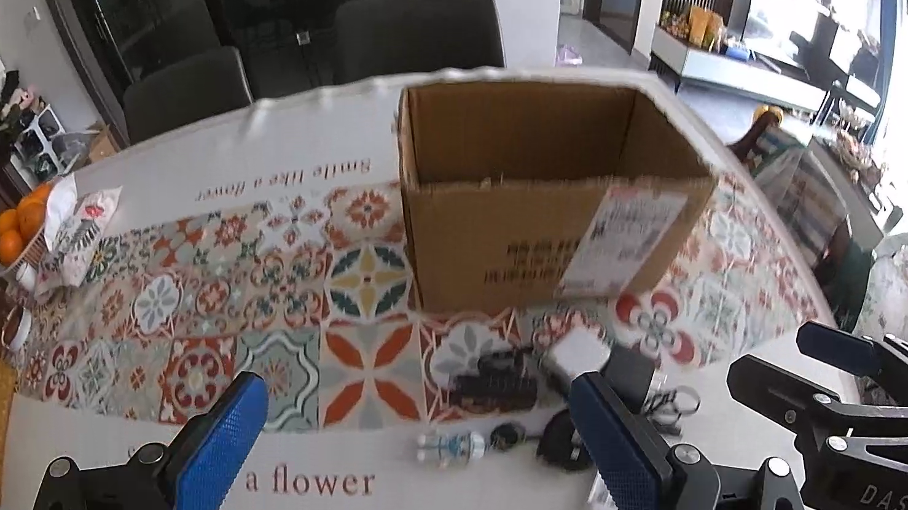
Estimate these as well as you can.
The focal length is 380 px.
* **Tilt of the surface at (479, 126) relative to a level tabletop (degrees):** 87
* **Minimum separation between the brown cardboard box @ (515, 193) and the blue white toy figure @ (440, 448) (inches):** 4
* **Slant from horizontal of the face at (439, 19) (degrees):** 64
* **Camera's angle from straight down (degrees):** 37
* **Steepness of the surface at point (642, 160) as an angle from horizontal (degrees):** 89
